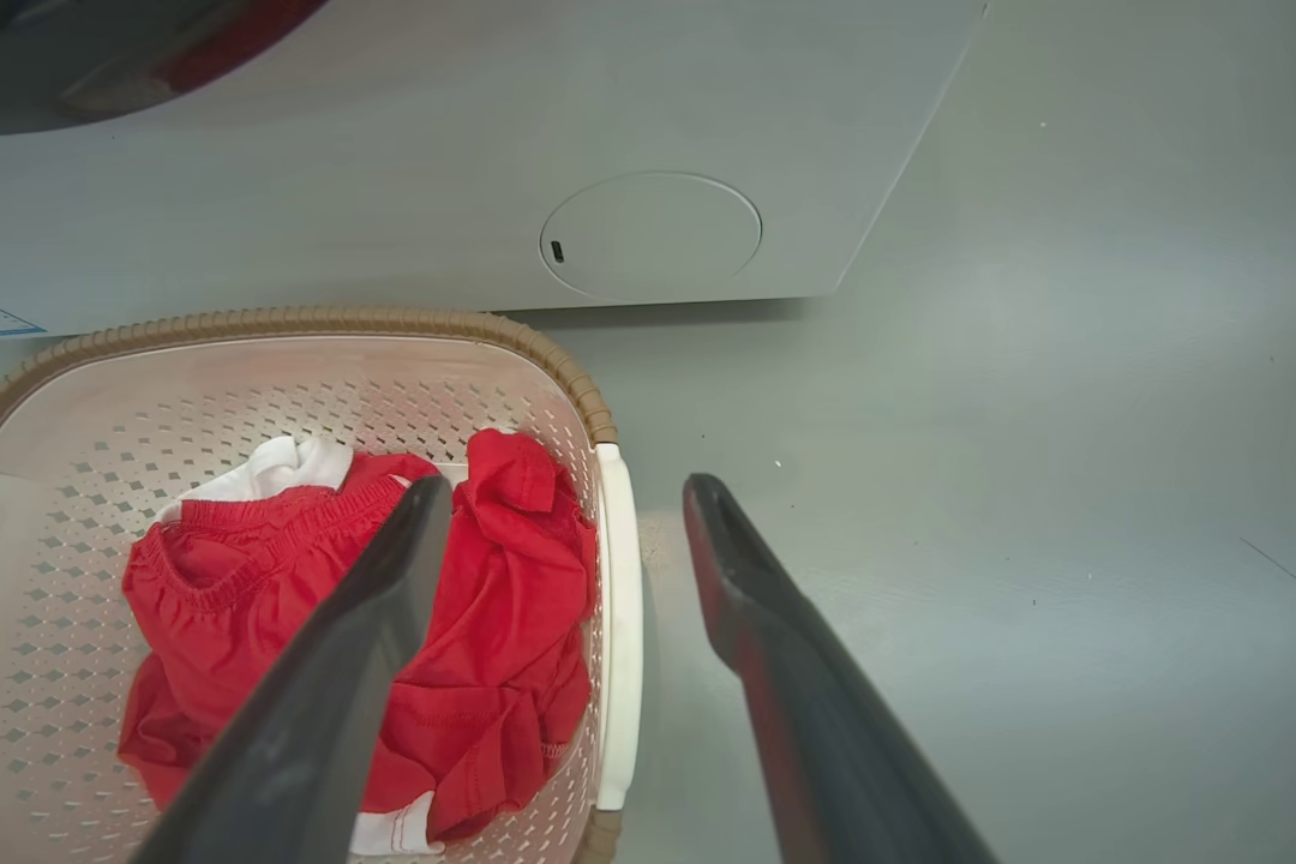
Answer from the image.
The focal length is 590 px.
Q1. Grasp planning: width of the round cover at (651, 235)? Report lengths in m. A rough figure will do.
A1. 0.11 m

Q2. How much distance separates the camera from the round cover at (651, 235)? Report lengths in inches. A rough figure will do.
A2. 11 in

